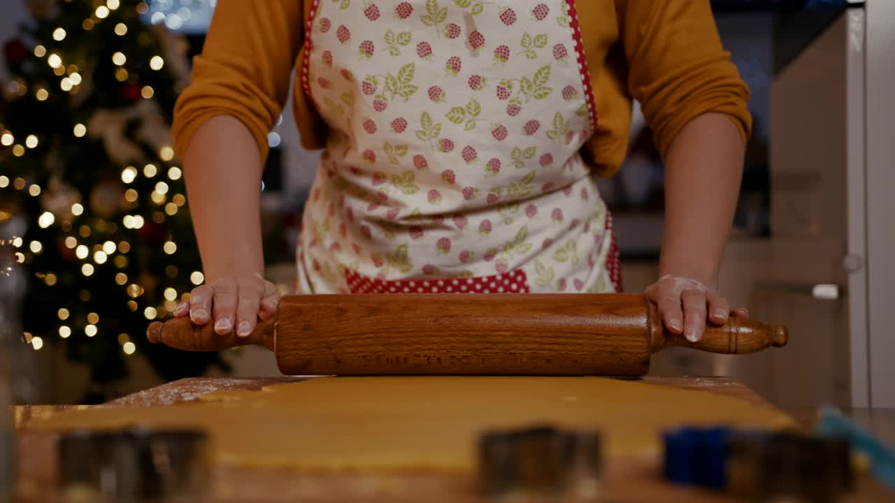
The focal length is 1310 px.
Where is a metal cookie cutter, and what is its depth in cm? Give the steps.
Position in the image: (540, 464)
Endpoints: (479, 462), (600, 464)
Size in the image = √((600 - 479)² + (464 - 462)²) = 121 px
True size ≈ 5.6 cm
Distance from the camera = focal length · true size / size in the image = 1310 · 5.6 / 121 = 60.6 cm
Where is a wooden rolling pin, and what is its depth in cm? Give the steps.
Position in the image: (469, 334)
Endpoints: (147, 334), (782, 334)
Size in the image = 782 - 147 = 635 px
True size ≈ 44.4 cm
Distance from the camera = focal length · true size / size in the image = 1310 · 44.4 / 635 = 91.6 cm
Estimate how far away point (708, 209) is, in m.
1.047
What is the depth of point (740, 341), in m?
0.913
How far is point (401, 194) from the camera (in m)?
1.073
